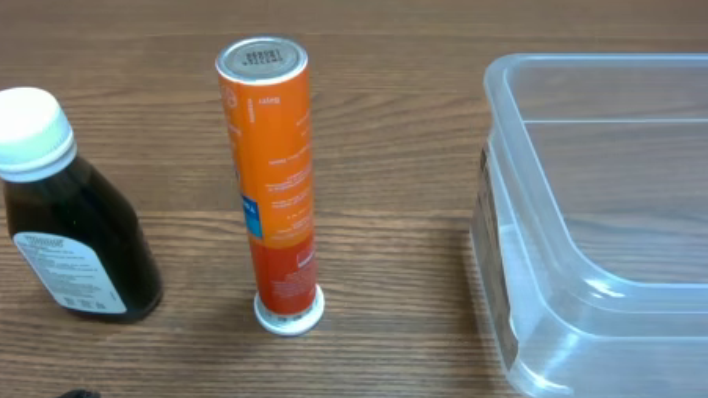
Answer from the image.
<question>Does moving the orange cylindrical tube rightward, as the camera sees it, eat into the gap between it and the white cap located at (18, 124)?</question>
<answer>no</answer>
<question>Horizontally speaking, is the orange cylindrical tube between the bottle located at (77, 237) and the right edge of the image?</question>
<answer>yes</answer>
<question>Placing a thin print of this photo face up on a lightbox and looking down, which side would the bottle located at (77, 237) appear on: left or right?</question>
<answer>left</answer>
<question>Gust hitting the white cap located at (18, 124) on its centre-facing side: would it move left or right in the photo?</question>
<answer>left</answer>
